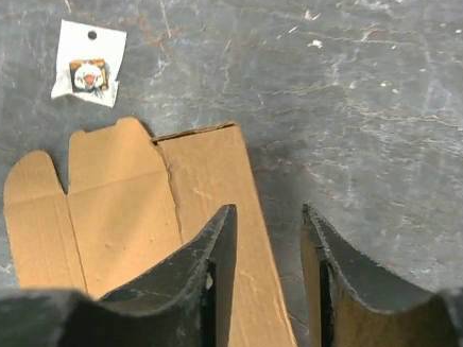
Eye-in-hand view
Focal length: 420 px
In an upside-down mirrored copy of this picture, flipped only top to bottom, which half holds the small packet at (89,49): right or left?
A) left
B) right

A) left

Taking rightward in the camera view as positive, is the sideways position of the small packet at (89,49) minus that of the gripper positive or negative?
A) positive
B) negative

B) negative

